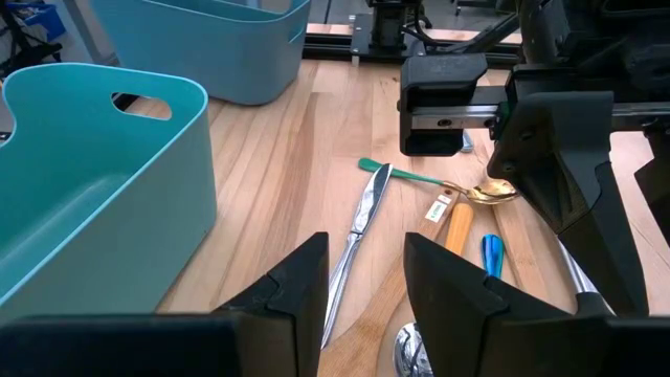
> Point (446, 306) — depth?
7.4 centimetres
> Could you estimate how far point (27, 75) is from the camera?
27.3 centimetres
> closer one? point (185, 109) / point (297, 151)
Point (185, 109)
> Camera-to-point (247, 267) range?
28.1 centimetres
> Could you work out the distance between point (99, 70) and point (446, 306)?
33.8 centimetres
